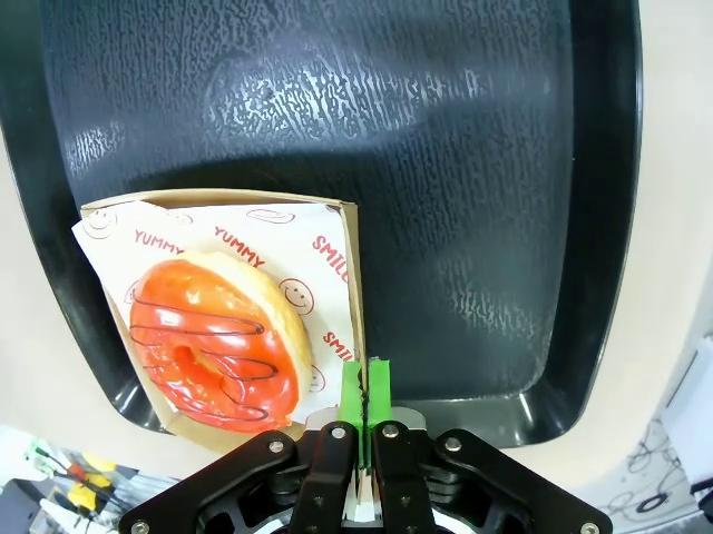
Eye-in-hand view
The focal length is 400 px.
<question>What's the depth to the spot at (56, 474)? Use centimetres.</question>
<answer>~58 centimetres</answer>
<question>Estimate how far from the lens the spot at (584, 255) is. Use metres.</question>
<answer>~0.16 metres</answer>
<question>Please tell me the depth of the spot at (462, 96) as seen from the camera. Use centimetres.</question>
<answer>~14 centimetres</answer>
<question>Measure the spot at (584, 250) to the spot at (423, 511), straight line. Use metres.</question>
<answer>~0.13 metres</answer>
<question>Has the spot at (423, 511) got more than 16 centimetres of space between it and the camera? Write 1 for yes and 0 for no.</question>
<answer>0</answer>
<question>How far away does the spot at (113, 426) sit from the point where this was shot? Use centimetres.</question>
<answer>~28 centimetres</answer>
